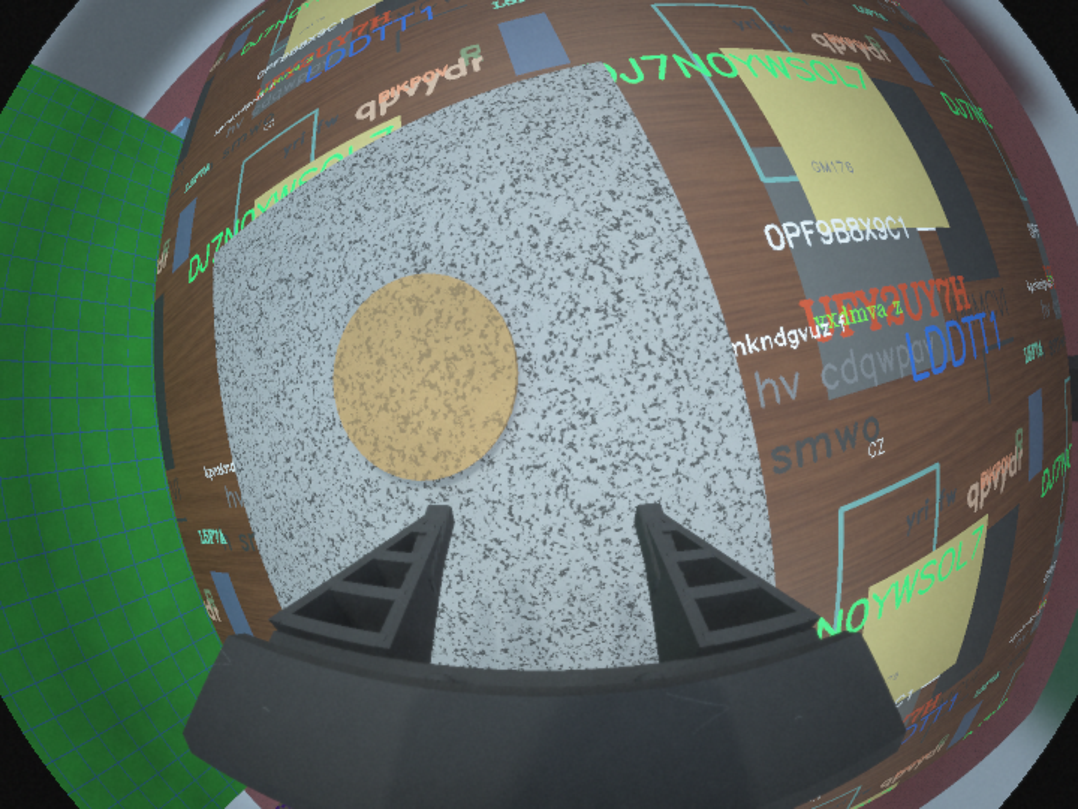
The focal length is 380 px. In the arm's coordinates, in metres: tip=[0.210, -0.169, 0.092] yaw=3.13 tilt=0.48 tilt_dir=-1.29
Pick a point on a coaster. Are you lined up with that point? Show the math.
Coaster: pixel (425, 376)
Where the gripper would land: (560, 482)
Gap right in the image ≈ -0.055 m
Gap up in the image ≈ 0.043 m
Image right, in the arm's axes = (cos(yaw), sin(yaw)) = (cos(3.13), sin(3.13)) = (-1.000, 0.012)
Image up, in the arm's axes = (-sin(yaw), cos(yaw)) = (-0.012, -1.000)
Move = gap right × image right + gap up × image up = -0.055 × (-1.000, 0.012) + 0.043 × (-0.012, -1.000) = (0.054, -0.044) m
Target = tip + move = (0.210, -0.169) + (0.054, -0.044) = (0.264, -0.213) m
Length of the move = √(0.054² + (-0.044)²) = 0.070 m
Lined up (within 0.02 m)? 0.070 ≥ 0.02, so no
